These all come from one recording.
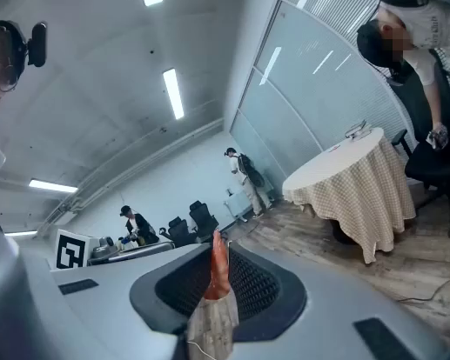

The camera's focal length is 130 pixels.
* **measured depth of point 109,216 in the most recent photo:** 3.07 m
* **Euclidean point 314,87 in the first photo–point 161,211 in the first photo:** 4.02 m
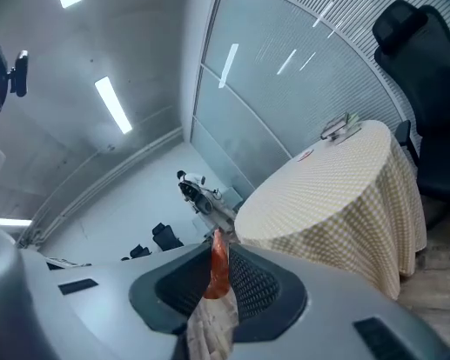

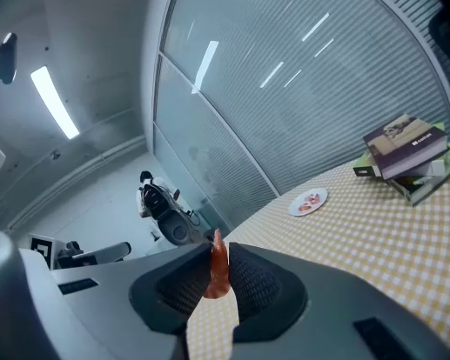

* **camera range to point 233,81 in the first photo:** 2.25 m
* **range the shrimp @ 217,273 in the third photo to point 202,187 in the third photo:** 1.70 m
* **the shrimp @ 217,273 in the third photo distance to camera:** 0.10 m
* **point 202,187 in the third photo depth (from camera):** 1.76 m
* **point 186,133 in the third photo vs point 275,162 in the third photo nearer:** Point 275,162 in the third photo
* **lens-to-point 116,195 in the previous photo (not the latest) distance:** 2.73 m
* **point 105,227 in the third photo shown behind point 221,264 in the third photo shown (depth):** 1.87 m
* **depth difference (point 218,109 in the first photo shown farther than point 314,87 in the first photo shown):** 2.20 m
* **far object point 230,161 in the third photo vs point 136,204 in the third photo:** Point 136,204 in the third photo
